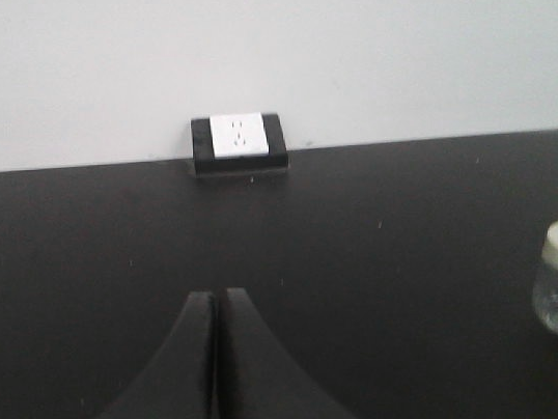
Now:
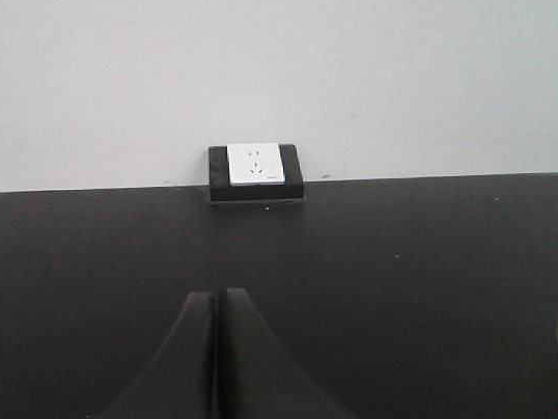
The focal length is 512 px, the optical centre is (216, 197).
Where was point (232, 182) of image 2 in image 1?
[216, 154]
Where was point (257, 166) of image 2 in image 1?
[241, 138]
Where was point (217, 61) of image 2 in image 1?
[195, 31]
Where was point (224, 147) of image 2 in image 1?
[207, 119]
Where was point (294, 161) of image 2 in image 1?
[277, 130]
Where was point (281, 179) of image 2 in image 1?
[265, 150]
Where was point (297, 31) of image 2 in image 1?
out of view
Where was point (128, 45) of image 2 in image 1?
[103, 17]
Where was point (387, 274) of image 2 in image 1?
[370, 244]
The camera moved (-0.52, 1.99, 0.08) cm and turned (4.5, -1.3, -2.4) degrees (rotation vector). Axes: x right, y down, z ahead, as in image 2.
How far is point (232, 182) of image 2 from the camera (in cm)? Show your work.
In image 1: (216, 154)
Lens distortion: small
With the camera's turn undone = (216, 154) rotated by (-4.5, 1.3, 2.4) degrees = (229, 195)
Shift in y = 195 - 182 = 13 px
Pixels from centre = 195 - 197 = -2 px
Depth = (focal length * move down - pixels from centre * move ahead) / shift = (512 * 1.99 - (-2) * 0.08) / 13 = (1018.88 - (-0.16)) / 13 = 1019.04 / 13 = 78.4 cm
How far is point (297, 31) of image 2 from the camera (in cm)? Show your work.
In image 1: out of view, so can't triangulate
Estimated depth ≈ 80.8 cm
